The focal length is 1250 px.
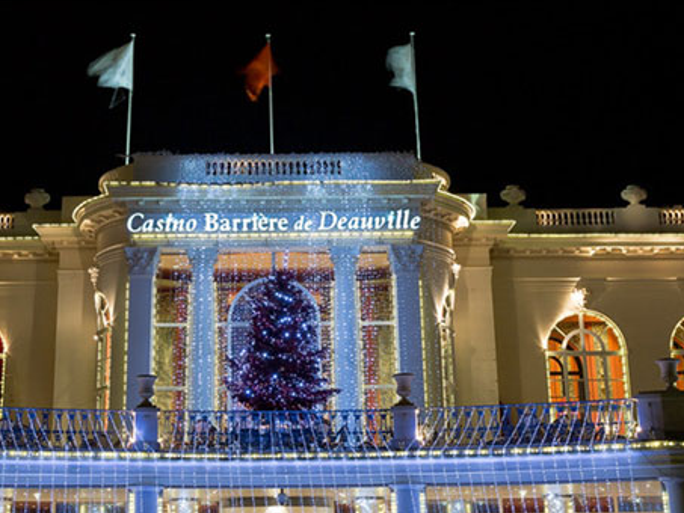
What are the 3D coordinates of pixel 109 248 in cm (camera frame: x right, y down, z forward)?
(-494, -18, 2634)

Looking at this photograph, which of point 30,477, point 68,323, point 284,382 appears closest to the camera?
point 30,477

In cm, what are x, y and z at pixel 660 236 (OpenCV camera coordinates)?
(722, -46, 2892)

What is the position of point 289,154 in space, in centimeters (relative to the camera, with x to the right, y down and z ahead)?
(-110, -213, 2609)

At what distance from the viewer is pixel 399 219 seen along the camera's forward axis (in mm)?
25714

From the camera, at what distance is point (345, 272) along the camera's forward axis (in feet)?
84.0

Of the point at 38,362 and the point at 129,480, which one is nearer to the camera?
the point at 129,480

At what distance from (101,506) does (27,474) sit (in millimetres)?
2444

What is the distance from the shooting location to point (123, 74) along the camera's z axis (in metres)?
27.9

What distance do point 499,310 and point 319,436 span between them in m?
10.1

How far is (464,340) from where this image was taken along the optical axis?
2774 centimetres

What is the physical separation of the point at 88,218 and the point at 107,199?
977 millimetres

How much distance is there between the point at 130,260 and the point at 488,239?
26.8 feet

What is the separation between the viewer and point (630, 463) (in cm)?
1768

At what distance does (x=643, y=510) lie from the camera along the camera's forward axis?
1918cm

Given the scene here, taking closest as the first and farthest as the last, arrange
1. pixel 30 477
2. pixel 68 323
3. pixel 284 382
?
pixel 30 477 → pixel 284 382 → pixel 68 323

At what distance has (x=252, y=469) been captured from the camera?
18.2m

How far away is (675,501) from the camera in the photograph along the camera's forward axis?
17.3m

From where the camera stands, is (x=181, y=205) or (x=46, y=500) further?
(x=181, y=205)

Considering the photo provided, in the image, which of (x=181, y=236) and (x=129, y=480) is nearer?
(x=129, y=480)

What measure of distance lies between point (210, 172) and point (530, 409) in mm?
8148

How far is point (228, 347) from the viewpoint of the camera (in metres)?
26.0

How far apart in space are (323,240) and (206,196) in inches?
102
